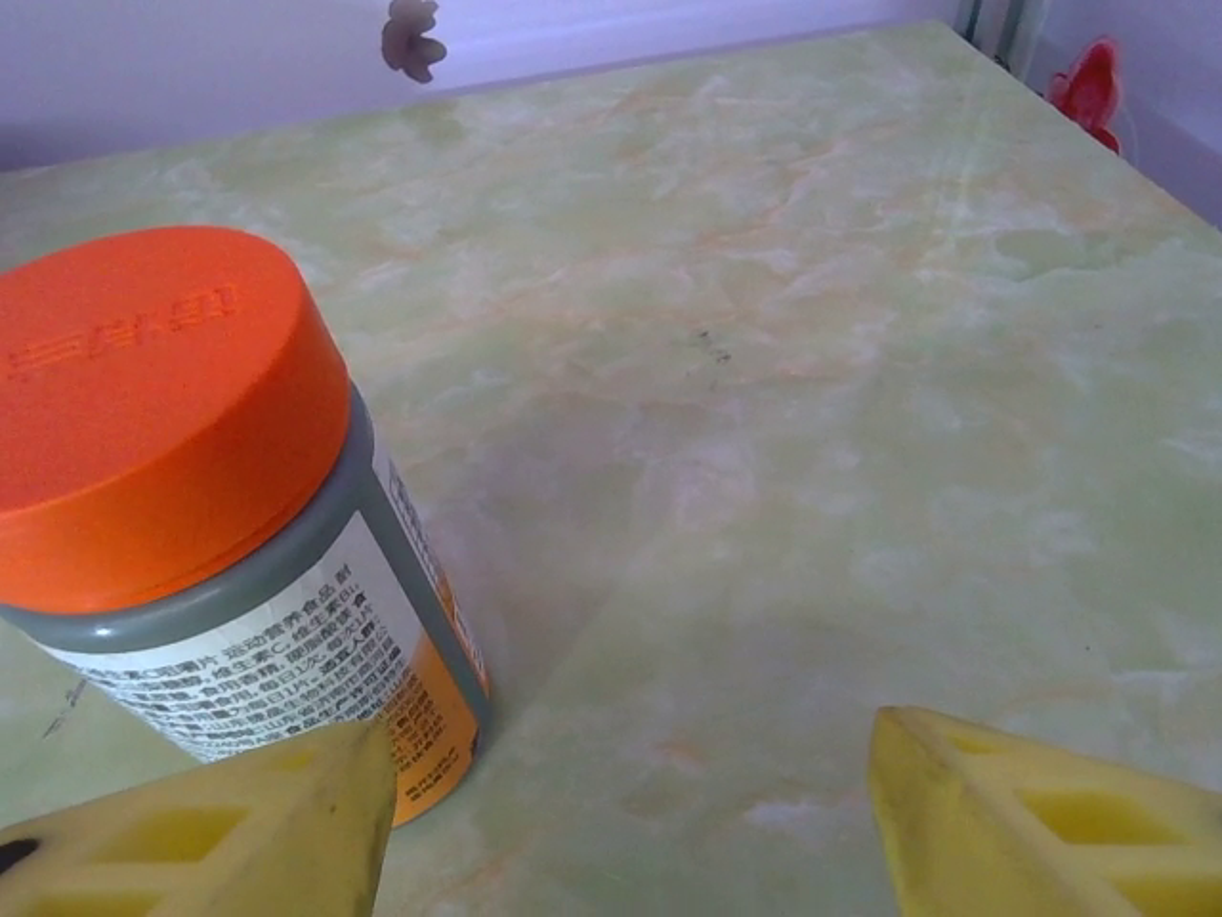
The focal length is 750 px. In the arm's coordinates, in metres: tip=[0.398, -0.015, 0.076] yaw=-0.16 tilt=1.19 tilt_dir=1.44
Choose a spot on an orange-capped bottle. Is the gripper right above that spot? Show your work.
Orange-capped bottle: pixel (212, 516)
Spot straight below the gripper: (658, 885)
Gap right in the image ≈ -0.043 m
Gap up in the image ≈ 0.013 m
Image right, in the arm's axes = (cos(yaw), sin(yaw)) = (cos(-0.16), sin(-0.16)) = (0.987, -0.159)
Image up, in the arm's axes = (-sin(yaw), cos(yaw)) = (0.159, 0.987)
Move = gap right × image right + gap up × image up = -0.043 × (0.987, -0.159) + 0.013 × (0.159, 0.987) = (-0.040, 0.020) m
Goal = tip + move = (0.398, -0.015) + (-0.040, 0.020) = (0.358, 0.005) m
Distance to move = √((-0.040)² + 0.020²) = 0.045 m
Lined up (within 0.02 m)? 0.045 ≥ 0.02, so no
